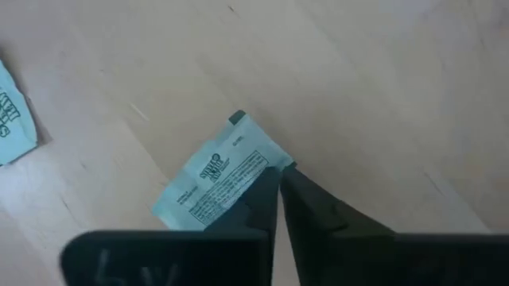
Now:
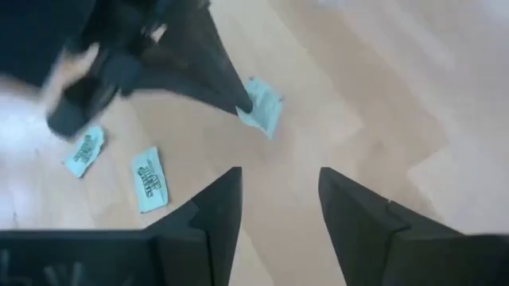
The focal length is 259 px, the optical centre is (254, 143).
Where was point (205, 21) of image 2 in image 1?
moved
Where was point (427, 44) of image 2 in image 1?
out of view
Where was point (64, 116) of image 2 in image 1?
moved
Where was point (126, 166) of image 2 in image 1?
out of view
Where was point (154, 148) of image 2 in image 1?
out of view
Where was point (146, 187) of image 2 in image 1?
out of view
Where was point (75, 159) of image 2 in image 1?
out of view
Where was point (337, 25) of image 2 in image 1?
out of view
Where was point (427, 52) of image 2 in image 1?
out of view
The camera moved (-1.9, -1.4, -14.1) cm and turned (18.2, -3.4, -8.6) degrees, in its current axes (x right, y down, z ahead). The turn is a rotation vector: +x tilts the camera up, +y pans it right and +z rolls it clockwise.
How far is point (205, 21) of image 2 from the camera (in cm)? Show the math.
Match in image 1: it moved, so can't triangulate
Depth: about 14.3 cm
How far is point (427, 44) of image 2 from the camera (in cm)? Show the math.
Match in image 1: out of view, so can't triangulate
Depth: about 22.6 cm
